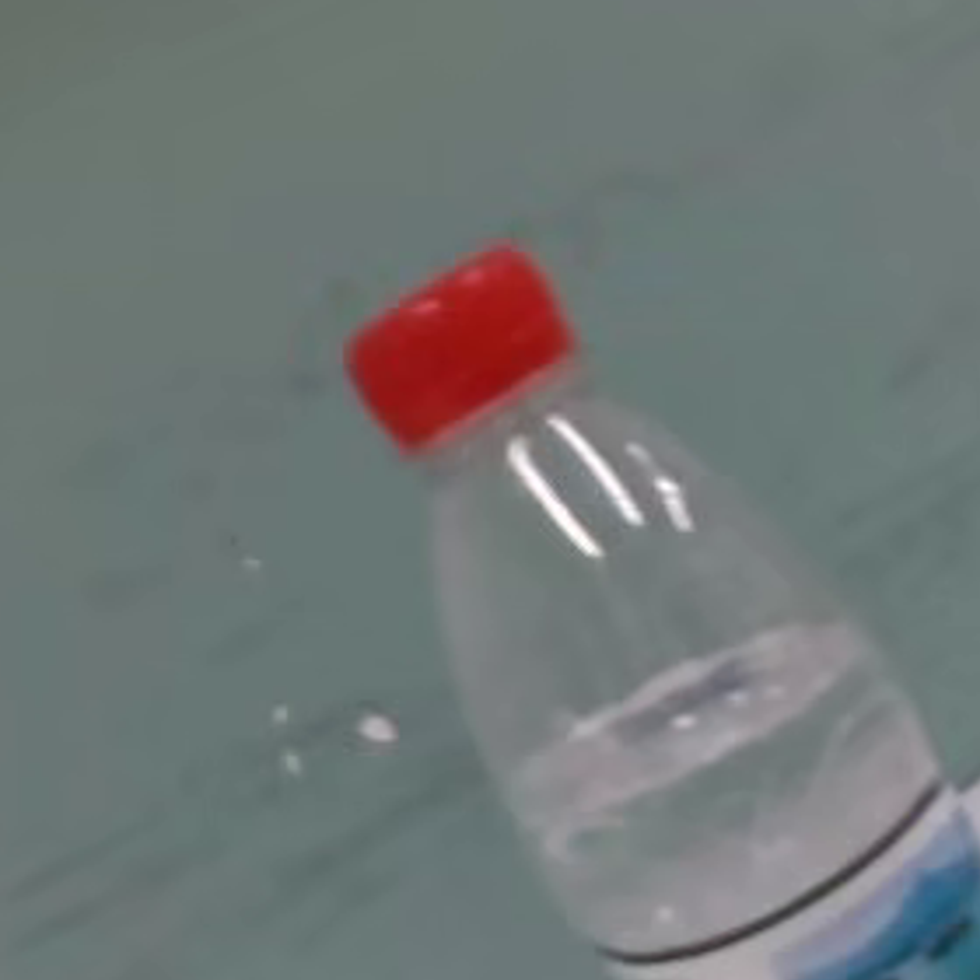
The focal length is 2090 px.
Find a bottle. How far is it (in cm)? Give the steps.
Location: (817, 971)
Opposite edges: (589, 946), (930, 746)
Apparent span = sqrt((930 - 589)^2 + (946 - 746)^2) = 395 px
Actual span: about 6.1 cm
Depth = focal length * actual span / apparent span = 2090 * 6.1 / 395 = 32.3 cm
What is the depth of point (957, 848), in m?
0.32
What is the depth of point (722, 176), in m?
0.64
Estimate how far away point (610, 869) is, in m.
0.31
